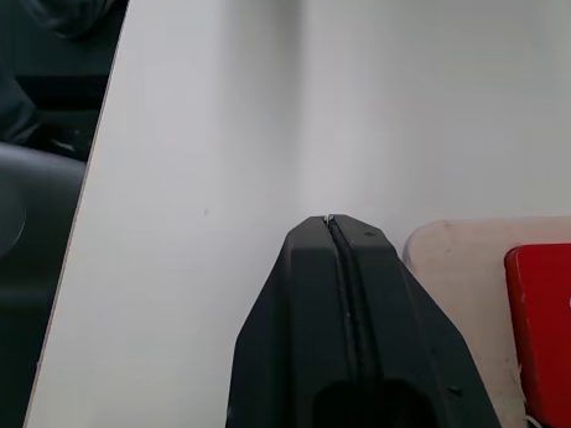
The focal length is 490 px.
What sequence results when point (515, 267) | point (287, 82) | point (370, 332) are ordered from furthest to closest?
1. point (287, 82)
2. point (515, 267)
3. point (370, 332)

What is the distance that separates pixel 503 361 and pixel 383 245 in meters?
0.04

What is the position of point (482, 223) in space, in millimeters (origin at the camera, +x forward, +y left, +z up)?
(104, -42, -2)

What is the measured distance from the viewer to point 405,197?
11.4cm

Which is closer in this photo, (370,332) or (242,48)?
(370,332)

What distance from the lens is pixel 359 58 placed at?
127mm

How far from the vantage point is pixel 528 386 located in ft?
0.30

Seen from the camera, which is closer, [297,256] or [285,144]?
[297,256]

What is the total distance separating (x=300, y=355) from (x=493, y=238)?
5.9cm

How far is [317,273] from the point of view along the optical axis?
7.2 centimetres

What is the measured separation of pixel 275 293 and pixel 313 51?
79 mm

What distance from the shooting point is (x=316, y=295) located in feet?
0.22

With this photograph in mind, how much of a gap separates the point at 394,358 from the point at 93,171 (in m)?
0.09

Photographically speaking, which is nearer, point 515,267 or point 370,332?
point 370,332

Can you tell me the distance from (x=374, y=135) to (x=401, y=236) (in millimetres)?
27

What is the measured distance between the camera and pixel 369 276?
70 millimetres

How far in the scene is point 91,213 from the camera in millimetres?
117

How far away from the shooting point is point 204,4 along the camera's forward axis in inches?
5.43

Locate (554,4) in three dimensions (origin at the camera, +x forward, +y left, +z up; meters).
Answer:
(0.131, -0.074, 0.058)

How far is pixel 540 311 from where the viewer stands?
0.289 feet

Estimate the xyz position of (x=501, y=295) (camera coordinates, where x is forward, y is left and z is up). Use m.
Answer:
(0.093, -0.041, -0.015)

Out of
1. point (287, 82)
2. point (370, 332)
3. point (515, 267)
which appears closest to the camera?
point (370, 332)

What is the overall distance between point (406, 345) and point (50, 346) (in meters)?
0.08
